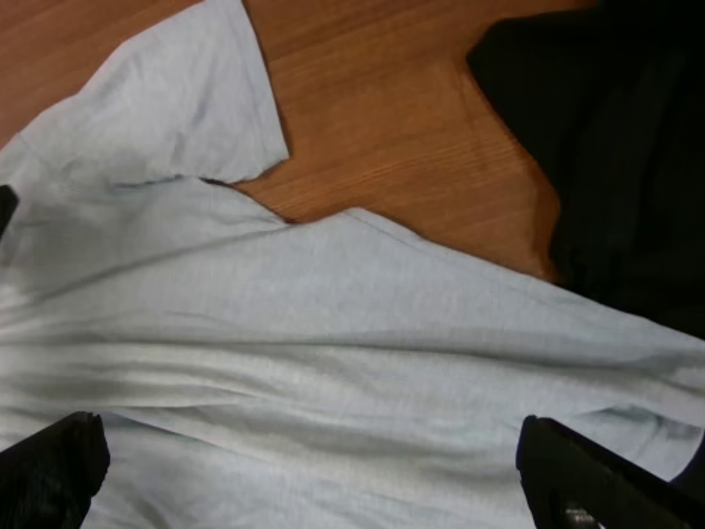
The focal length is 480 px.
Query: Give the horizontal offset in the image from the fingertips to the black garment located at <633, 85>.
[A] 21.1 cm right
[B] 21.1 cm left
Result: A
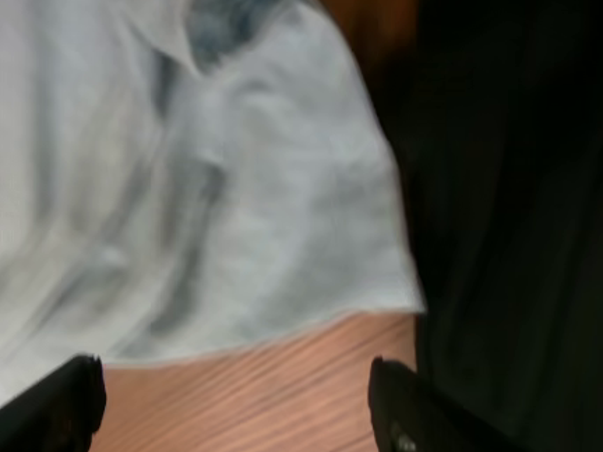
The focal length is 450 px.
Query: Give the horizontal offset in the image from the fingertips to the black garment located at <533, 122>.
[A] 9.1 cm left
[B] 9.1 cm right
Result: B
